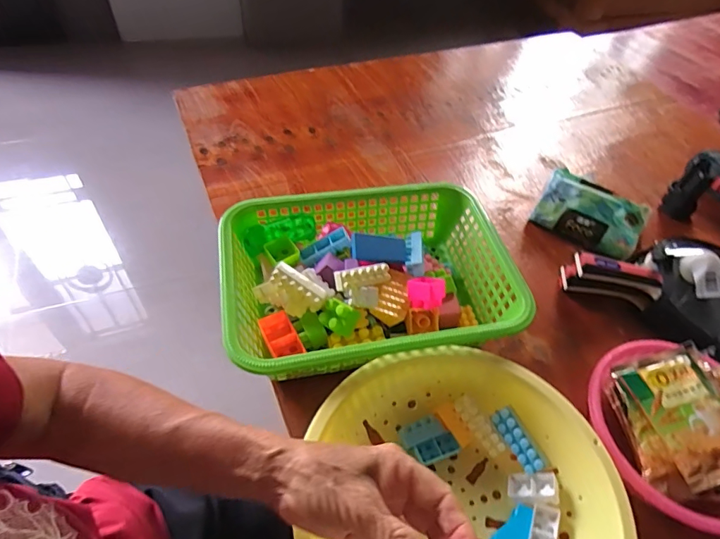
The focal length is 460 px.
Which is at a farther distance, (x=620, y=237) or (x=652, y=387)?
(x=620, y=237)

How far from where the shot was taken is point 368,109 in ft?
2.71

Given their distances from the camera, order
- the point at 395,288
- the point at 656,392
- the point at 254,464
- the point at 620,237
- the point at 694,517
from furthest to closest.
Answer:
the point at 620,237
the point at 395,288
the point at 656,392
the point at 694,517
the point at 254,464

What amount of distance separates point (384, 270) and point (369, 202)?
105 mm

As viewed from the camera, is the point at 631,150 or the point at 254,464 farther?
the point at 631,150

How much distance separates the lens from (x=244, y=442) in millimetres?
304

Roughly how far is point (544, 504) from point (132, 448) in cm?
32.7

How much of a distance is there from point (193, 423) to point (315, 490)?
10.0 centimetres

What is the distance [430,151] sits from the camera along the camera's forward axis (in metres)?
0.76

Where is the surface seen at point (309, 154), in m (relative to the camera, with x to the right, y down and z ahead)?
(-0.078, -0.181, 0.726)

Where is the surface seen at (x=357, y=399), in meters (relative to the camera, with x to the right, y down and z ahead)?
(-0.002, 0.116, 0.411)

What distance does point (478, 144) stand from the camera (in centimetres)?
77.1

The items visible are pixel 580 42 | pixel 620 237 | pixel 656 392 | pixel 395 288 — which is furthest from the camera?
pixel 580 42

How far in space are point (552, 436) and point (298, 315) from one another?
0.27m

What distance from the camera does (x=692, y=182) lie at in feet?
2.07

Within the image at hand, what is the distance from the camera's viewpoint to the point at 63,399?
0.32 m

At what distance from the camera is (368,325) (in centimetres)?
48.7

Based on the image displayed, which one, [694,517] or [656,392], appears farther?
[656,392]

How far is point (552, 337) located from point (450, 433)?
187 millimetres

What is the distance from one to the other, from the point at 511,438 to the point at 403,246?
22.5cm

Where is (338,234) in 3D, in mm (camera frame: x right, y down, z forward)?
(-25, -40, 526)

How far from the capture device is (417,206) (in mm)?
572

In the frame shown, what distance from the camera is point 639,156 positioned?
0.77 m
